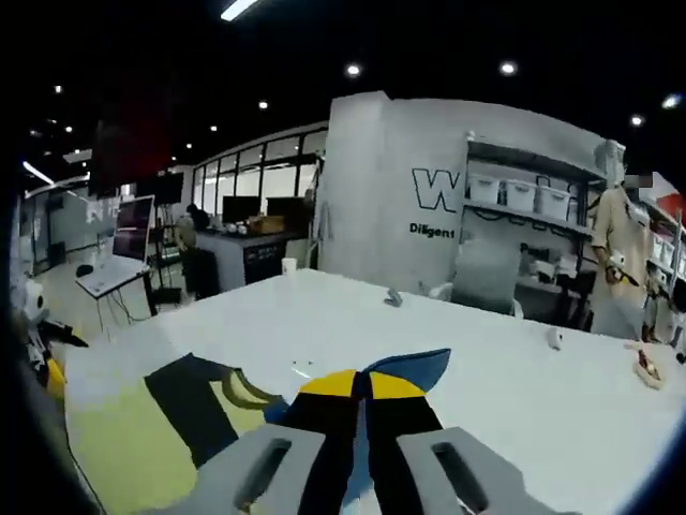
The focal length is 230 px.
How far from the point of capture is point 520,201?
149.7 cm

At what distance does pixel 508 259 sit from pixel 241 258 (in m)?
2.37

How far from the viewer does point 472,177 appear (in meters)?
1.68

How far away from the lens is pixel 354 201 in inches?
101.10

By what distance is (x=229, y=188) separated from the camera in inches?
177.03

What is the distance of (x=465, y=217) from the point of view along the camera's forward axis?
7.252ft

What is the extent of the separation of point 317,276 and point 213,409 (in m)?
0.82

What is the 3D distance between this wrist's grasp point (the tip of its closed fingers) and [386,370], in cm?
1.3

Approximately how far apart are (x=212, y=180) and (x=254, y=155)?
1685 millimetres

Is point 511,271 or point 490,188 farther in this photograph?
point 490,188

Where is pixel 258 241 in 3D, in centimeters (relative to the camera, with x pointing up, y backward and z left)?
(26.6, -216.4, 97.8)

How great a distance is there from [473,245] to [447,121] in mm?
1670

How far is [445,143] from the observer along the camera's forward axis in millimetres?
2182

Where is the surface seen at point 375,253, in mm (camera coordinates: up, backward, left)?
(171, -2724, -254)

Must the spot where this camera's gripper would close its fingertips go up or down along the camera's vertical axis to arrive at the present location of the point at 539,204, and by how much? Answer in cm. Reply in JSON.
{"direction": "up", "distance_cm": 60.3}

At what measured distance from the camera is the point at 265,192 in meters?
4.06

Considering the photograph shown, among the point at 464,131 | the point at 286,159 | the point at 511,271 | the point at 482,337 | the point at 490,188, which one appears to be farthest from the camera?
the point at 286,159

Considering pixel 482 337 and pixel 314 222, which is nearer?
pixel 482 337

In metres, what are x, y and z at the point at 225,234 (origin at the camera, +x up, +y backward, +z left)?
(0.375, -2.225, 1.442)

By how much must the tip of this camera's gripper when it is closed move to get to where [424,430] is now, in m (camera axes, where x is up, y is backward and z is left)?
(0.001, 0.069, -0.012)

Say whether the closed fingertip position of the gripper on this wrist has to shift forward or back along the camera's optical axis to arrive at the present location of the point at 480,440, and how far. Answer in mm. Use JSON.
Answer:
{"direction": "forward", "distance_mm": 126}

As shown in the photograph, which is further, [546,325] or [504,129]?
[504,129]

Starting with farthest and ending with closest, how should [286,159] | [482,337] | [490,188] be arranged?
1. [286,159]
2. [490,188]
3. [482,337]

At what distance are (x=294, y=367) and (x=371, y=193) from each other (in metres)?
2.32

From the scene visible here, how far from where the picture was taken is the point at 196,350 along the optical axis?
42.2 cm

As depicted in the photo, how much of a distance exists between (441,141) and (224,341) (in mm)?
2729

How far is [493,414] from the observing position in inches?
12.03
